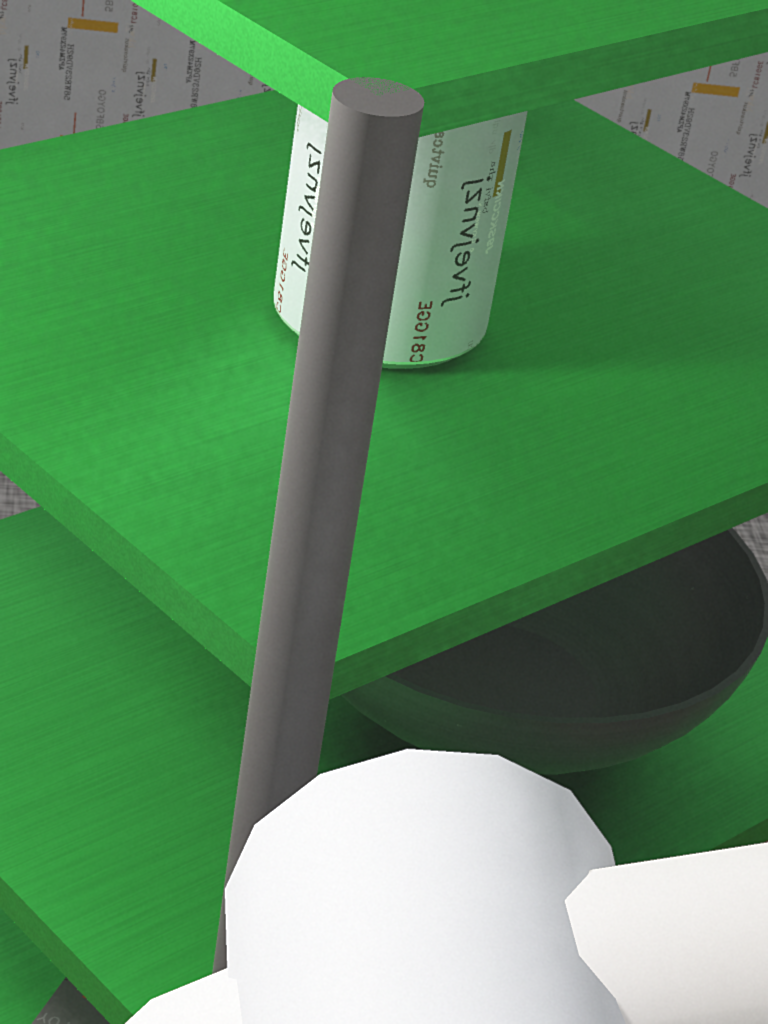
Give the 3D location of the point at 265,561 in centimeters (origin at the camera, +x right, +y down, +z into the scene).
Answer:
(-3.4, 1.4, 68.4)

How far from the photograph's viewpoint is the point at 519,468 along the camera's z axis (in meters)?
0.745

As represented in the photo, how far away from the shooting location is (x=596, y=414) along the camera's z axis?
0.780m

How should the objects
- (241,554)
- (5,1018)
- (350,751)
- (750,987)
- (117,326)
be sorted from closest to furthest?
(750,987)
(241,554)
(117,326)
(350,751)
(5,1018)

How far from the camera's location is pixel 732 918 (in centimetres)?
54.8

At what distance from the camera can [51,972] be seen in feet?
3.304

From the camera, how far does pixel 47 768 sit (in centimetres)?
85.5

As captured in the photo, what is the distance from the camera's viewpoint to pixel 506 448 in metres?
0.754

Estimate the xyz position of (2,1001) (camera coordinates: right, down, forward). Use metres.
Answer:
(-0.160, 0.205, 0.989)

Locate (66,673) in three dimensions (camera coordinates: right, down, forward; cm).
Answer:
(-12.1, 6.2, 90.3)

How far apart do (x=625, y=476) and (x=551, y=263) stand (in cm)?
14.2

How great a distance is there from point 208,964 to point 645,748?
17.8 cm

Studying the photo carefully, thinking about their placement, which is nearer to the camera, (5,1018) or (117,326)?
(117,326)

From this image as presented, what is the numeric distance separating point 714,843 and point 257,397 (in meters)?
0.254

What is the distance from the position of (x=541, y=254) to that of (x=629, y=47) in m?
0.274

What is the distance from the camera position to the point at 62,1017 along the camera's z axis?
3.137 ft

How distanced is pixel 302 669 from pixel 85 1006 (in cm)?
38.8

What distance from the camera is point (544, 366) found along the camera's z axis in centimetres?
80.2

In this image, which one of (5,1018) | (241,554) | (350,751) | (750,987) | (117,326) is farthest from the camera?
(5,1018)

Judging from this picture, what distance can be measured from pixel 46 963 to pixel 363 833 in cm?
48.2

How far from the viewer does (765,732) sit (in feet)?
3.061
